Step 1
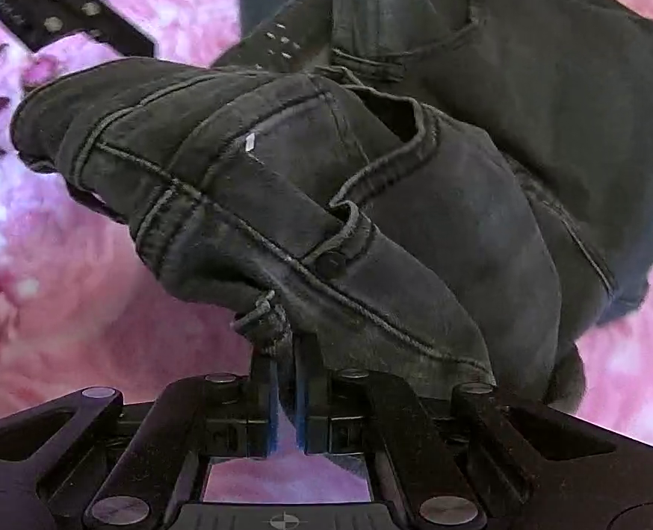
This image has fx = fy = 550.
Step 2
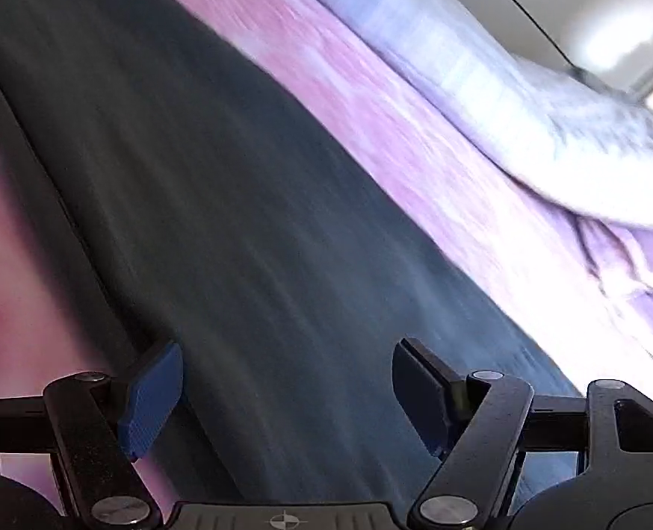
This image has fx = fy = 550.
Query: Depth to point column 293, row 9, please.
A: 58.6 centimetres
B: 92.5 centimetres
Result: A
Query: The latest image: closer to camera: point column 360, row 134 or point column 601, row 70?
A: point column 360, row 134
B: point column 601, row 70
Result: A
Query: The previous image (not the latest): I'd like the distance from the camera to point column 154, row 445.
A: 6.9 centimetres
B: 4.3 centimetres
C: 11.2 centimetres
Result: A
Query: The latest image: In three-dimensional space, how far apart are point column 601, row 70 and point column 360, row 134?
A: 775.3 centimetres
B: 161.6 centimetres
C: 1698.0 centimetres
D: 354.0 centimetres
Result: B
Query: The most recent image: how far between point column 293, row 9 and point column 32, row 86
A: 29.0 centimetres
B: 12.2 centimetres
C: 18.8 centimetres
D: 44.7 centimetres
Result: D
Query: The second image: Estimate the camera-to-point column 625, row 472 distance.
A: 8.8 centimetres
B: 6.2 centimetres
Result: B
